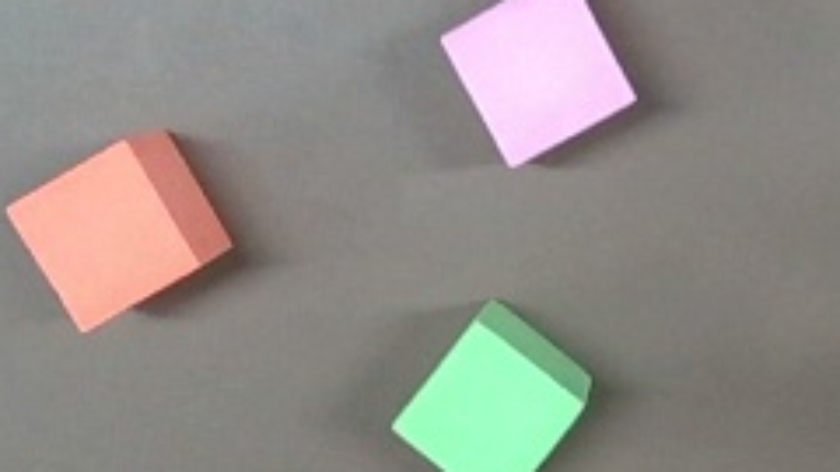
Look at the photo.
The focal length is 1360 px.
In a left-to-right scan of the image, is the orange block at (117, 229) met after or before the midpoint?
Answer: before
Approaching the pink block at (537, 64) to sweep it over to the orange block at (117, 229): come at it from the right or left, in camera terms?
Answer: right
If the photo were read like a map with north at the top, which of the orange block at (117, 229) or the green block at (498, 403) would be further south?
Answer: the green block
